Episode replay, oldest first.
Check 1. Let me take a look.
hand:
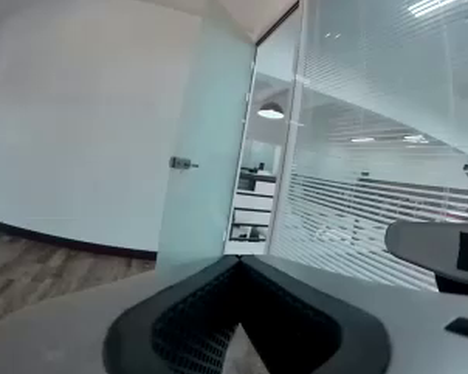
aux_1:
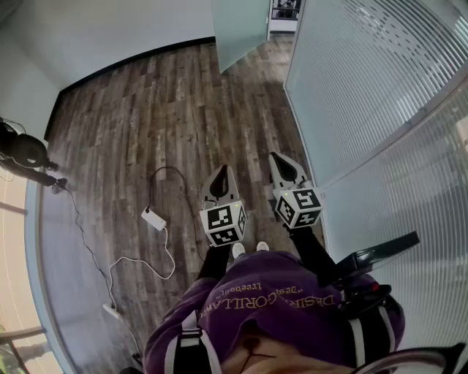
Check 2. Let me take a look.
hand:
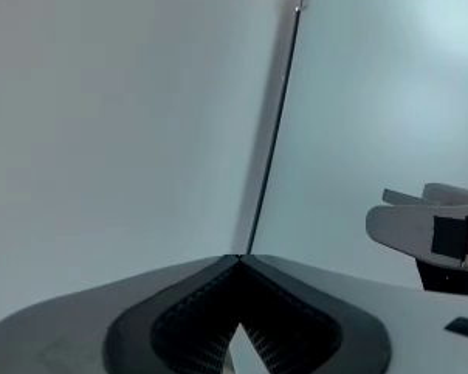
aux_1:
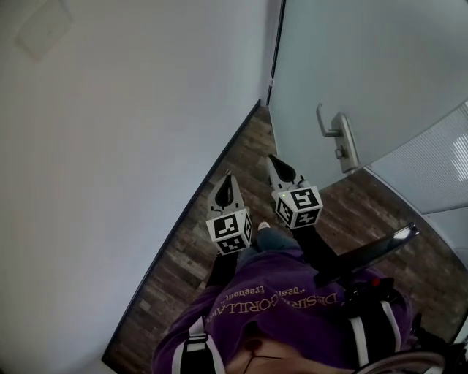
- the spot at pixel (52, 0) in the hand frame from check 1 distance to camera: 1.49 meters
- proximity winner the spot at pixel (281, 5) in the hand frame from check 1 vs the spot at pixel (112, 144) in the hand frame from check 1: the spot at pixel (281, 5) in the hand frame from check 1
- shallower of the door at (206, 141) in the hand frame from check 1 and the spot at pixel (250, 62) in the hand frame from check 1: the door at (206, 141) in the hand frame from check 1
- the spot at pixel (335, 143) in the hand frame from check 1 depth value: 1.01 meters
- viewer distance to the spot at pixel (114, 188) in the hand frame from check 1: 2.05 meters
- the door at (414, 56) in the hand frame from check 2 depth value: 0.69 meters
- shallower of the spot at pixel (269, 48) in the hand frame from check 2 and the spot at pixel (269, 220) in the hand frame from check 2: the spot at pixel (269, 48) in the hand frame from check 2
